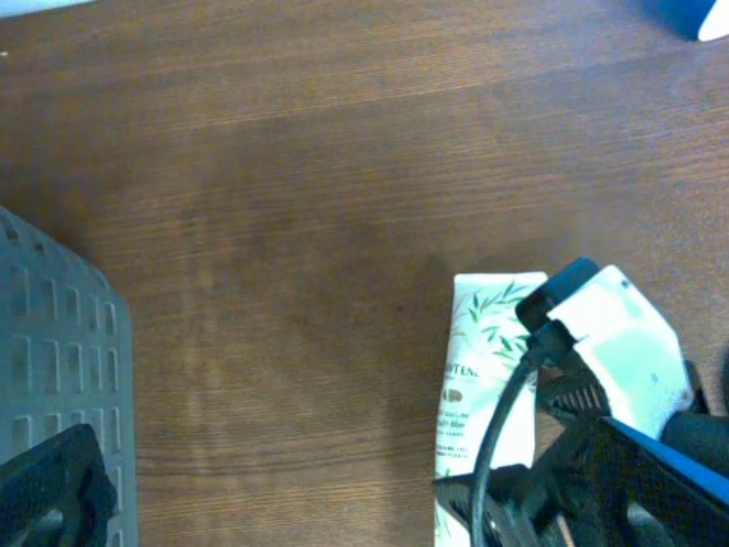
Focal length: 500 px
The distance between the lens and the spot at <696, 163> is 14 inches.
From the lens, the spot at <17, 365> is about 9 inches away.
The camera's distance to the spot at <339, 468> comes out to 13 inches.
The image puts the spot at <313, 277> at a depth of 15 inches.
Measured from the camera, the spot at <313, 104> is 16 inches away.
Looking through the camera, the spot at <711, 107> is about 15 inches away.
The real-world distance between the spot at <429, 139> and the spot at <711, 107> is approximately 8 inches.
The depth at the spot at <429, 139> is 15 inches.
